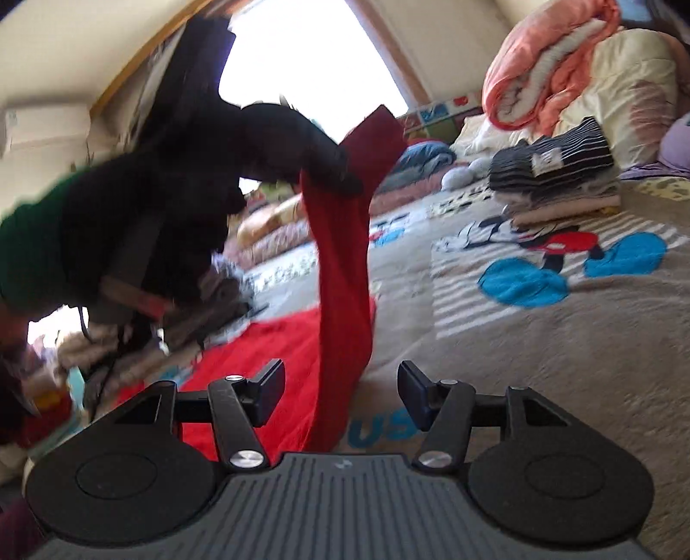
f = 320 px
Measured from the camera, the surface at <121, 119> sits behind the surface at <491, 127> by 35.2 inches.
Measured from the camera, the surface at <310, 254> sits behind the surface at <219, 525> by 39.5 inches.
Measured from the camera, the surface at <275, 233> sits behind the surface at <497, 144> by 19.2 inches.
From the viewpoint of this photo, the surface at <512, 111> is 26.9 inches away.
